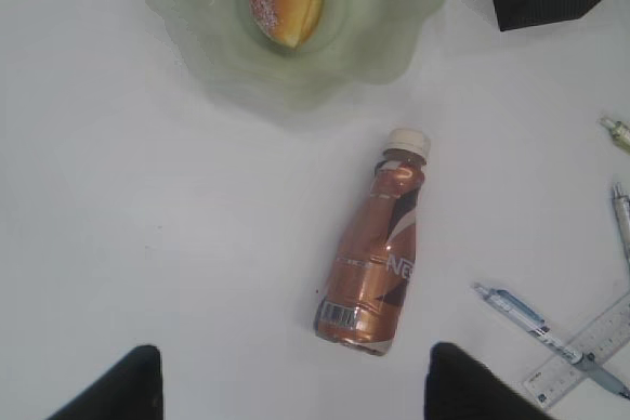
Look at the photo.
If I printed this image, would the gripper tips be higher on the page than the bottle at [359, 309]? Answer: no
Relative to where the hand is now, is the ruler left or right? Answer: right
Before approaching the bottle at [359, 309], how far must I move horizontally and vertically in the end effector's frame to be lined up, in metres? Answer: right by 0.047 and down by 0.099
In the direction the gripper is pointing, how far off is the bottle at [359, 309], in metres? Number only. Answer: 0.219
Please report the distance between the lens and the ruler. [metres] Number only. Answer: 0.414
